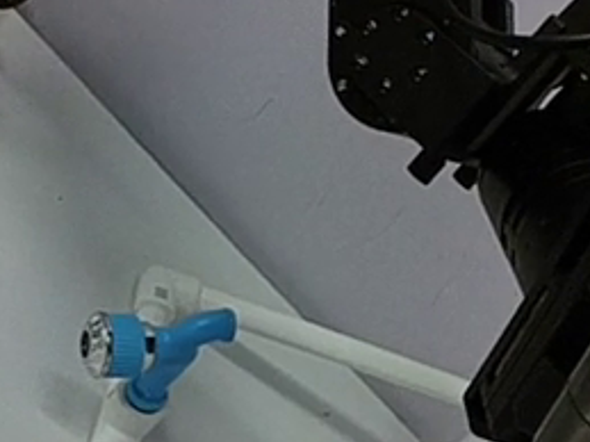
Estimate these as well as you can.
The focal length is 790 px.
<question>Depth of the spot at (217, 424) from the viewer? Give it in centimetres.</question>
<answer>roughly 64.8 centimetres</answer>
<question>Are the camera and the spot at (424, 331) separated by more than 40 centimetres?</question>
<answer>yep</answer>
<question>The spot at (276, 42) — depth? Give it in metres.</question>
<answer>roughly 0.680 metres</answer>
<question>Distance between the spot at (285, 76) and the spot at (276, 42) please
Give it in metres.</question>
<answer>roughly 0.034 metres</answer>
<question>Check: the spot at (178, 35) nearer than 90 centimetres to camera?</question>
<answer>yep</answer>
